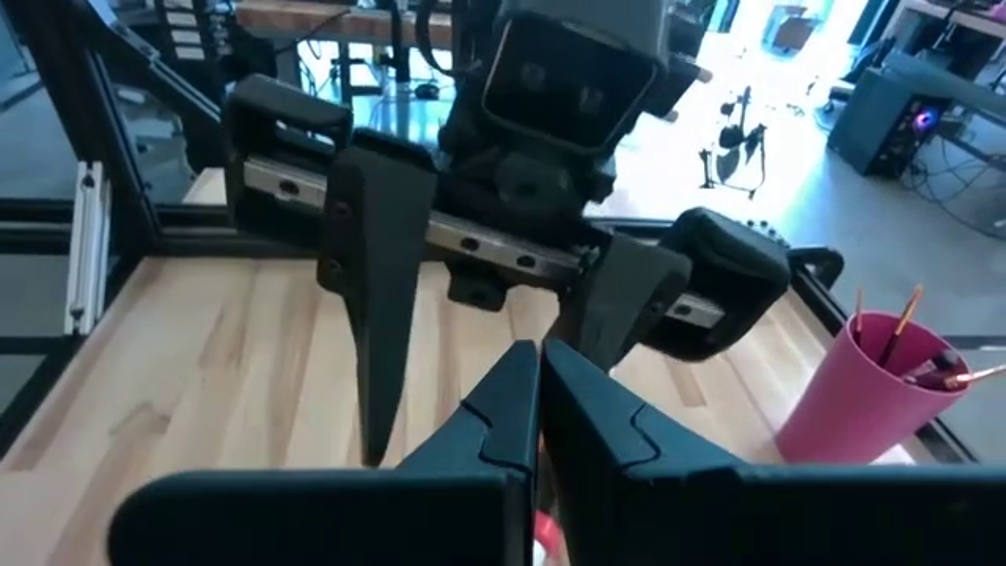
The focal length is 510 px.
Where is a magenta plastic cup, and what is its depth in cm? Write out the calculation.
Pixel: (876, 398)
Edge pixels: (776, 448), (938, 336)
Size in pixels = √((938 - 776)² + (448 - 336)²) = 197 px
True size ≈ 14.3 cm
Depth = focal length · true size / size in pixels = 510 · 14.3 / 197 = 37.0 cm
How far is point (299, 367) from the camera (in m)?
0.44
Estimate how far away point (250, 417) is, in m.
0.40
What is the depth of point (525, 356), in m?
0.10
